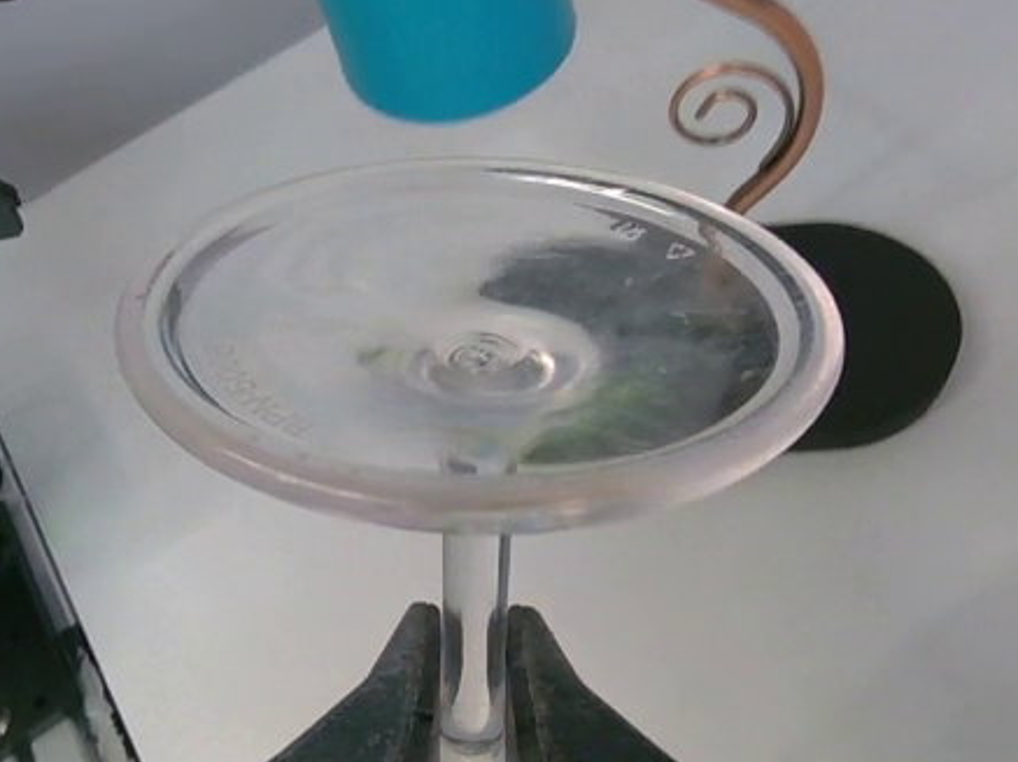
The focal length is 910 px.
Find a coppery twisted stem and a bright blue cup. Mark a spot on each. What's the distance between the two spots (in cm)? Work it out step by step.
Coppery twisted stem: pixel (683, 122), depth ≈ 51.0 cm
Bright blue cup: pixel (441, 40), depth ≈ 26.9 cm
Difference across the image ≈ 14.8 cm
Depth difference = 51.0 - 26.9 = 24.1 cm
Total distance = √(difference across the image² + depth difference²) = √(14.8² + 24.1²) = 28.3 cm
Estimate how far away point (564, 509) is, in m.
0.08
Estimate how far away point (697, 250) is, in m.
0.11
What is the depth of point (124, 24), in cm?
60.3
